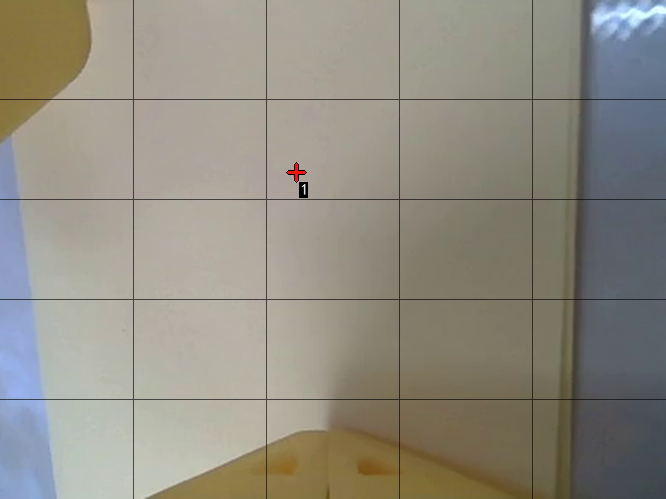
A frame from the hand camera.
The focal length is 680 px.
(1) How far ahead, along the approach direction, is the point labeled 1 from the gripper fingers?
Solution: 0.8 cm
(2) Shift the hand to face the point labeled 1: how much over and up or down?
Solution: left: 0.5 cm; up: 4.1 cm
